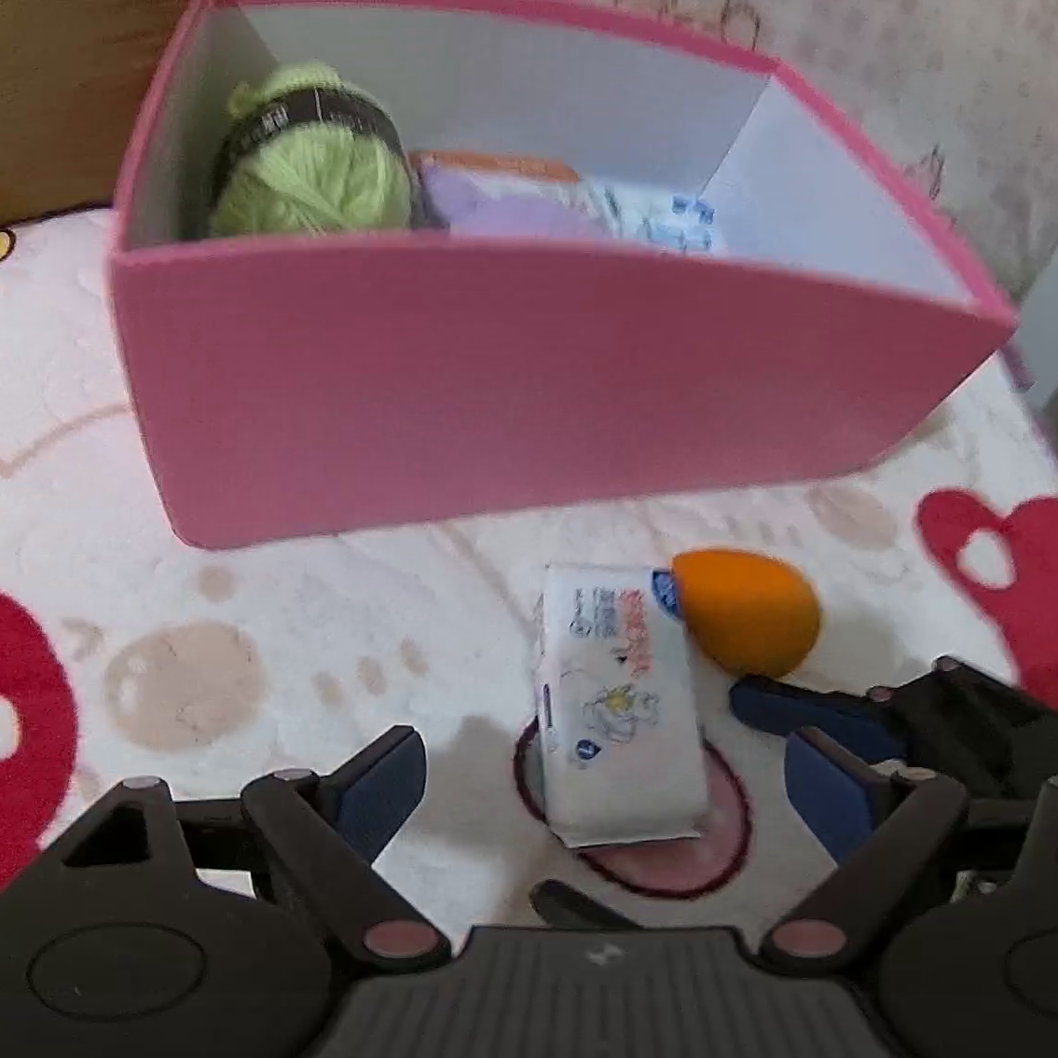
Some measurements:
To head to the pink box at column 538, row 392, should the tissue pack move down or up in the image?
up
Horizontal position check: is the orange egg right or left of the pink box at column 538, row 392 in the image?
right
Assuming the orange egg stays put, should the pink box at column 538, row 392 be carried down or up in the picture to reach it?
down
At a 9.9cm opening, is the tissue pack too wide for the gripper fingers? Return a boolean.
false
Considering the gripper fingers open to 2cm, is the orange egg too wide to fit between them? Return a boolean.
true
